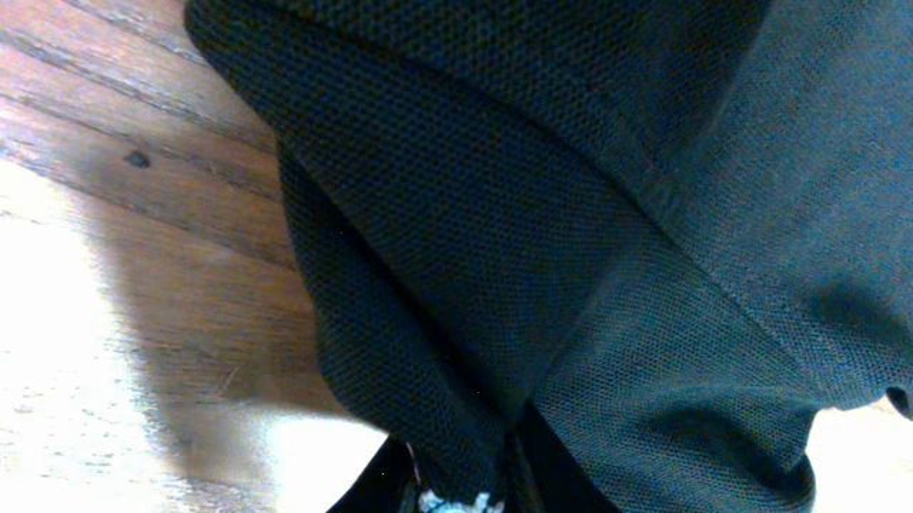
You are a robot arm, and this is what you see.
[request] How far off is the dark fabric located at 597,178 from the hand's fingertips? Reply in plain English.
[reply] Around 5.6 cm to the dark fabric located at 597,178.
